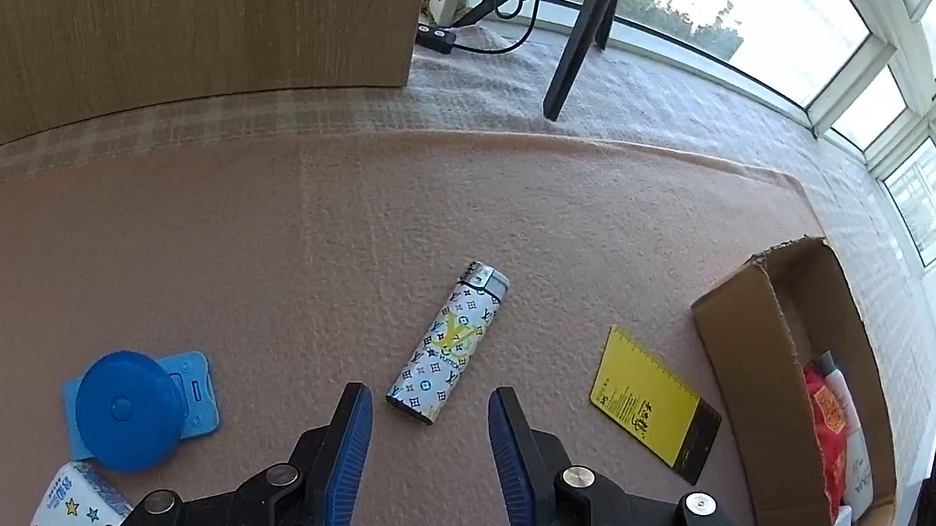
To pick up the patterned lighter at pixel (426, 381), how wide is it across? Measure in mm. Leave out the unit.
22
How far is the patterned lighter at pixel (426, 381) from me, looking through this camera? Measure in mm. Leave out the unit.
172
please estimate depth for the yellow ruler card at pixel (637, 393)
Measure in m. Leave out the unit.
0.20
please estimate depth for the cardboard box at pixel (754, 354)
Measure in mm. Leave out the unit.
185
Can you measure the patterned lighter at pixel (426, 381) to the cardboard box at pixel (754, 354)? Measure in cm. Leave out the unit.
19
